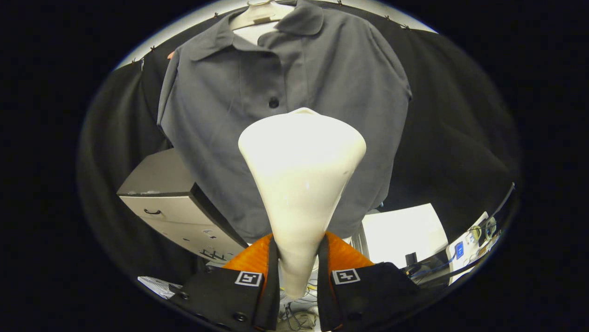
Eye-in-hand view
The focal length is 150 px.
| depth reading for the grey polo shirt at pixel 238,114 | 216 mm |
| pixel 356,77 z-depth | 186 mm |
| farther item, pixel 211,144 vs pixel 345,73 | pixel 211,144 |
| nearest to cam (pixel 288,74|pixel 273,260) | pixel 273,260 |
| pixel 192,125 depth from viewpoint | 216 mm |
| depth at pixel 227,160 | 258 mm |
